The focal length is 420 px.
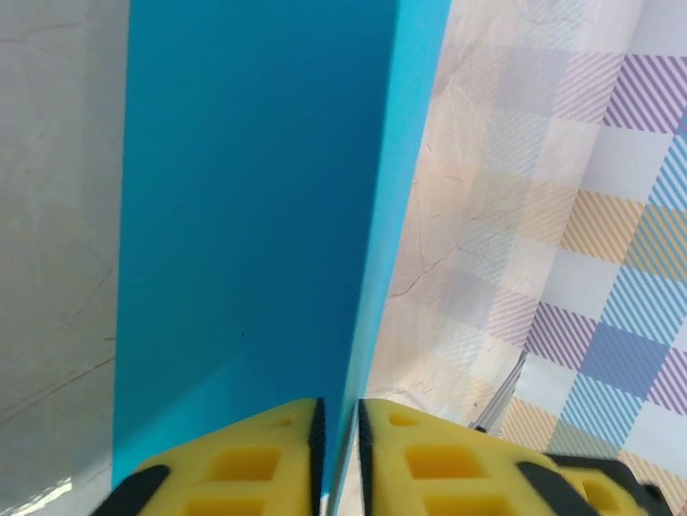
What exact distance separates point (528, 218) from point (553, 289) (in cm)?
34.7

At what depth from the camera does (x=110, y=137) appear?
0.066 meters

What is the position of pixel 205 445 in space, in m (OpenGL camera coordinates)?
(-0.022, -0.030, -0.068)

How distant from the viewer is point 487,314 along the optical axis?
33.5 centimetres

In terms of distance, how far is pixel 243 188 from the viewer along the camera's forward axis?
0.080 metres

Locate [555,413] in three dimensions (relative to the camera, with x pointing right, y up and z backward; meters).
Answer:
(0.349, -0.246, -0.668)

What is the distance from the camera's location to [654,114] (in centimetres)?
52.5

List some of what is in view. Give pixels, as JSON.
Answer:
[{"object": "paper", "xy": [247, 214]}]

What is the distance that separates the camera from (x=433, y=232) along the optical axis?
0.185 meters

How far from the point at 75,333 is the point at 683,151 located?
0.664 metres

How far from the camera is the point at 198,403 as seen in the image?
93mm

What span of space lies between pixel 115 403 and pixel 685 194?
660 millimetres

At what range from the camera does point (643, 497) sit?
0.148m

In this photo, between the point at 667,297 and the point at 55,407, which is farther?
the point at 667,297

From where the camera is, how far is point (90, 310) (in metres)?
0.072

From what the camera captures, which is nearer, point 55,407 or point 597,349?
point 55,407

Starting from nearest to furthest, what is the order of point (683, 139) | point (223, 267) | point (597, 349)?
point (223, 267), point (683, 139), point (597, 349)

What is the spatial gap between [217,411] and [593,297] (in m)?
0.645
